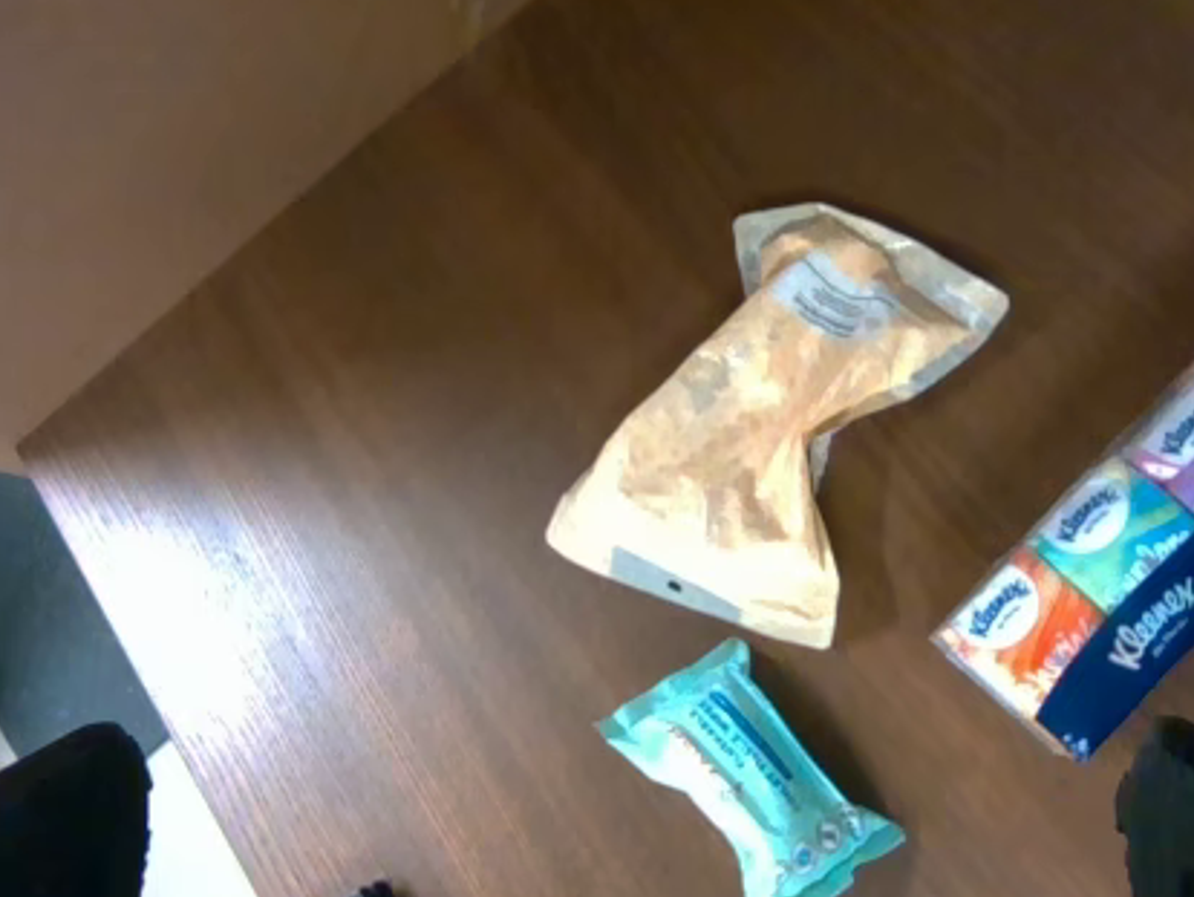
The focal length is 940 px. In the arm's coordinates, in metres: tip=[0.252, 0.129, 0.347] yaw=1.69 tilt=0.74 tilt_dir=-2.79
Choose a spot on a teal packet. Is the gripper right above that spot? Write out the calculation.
Teal packet: at (705, 734)
Spot straight below the gripper: (823, 717)
Gap right in the picture ≈ -0.050 m
Gap up in the picture ≈ -0.007 m
Picture right, in the arm's axes = (cos(yaw), sin(yaw)) = (cos(1.69), sin(1.69)) = (-0.119, 0.993)
Picture up, in the arm's axes = (-sin(yaw), cos(yaw)) = (-0.993, -0.119)
Move = gap right × picture right + gap up × picture up = -0.050 × (-0.119, 0.993) + (-0.007) × (-0.993, -0.119) = (0.013, -0.049) m
Target = tip + move = (0.252, 0.129) + (0.013, -0.049) = (0.265, 0.080) m
Length of the move = √(0.013² + (-0.049)²) = 0.051 m
Lined up (within 0.02 m)? 0.051 ≥ 0.02, so no
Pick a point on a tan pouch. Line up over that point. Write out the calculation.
Tan pouch: at (684, 517)
Spot straight below the gripper: (823, 717)
Gap right in the picture ≈ -0.062 m
Gap up in the picture ≈ 0.091 m
Picture right, in the arm's axes = (cos(yaw), sin(yaw)) = (cos(1.69), sin(1.69)) = (-0.119, 0.993)
Picture up, in the arm's axes = (-sin(yaw), cos(yaw)) = (-0.993, -0.119)
Move = gap right × picture right + gap up × picture up = -0.062 × (-0.119, 0.993) + 0.091 × (-0.993, -0.119) = (-0.083, -0.072) m
Target = tip + move = (0.252, 0.129) + (-0.083, -0.072) = (0.169, 0.057) m
Length of the move = √((-0.083)² + (-0.072)²) = 0.110 m
Lined up already (within 0.02 m)? 0.110 ≥ 0.02, so no
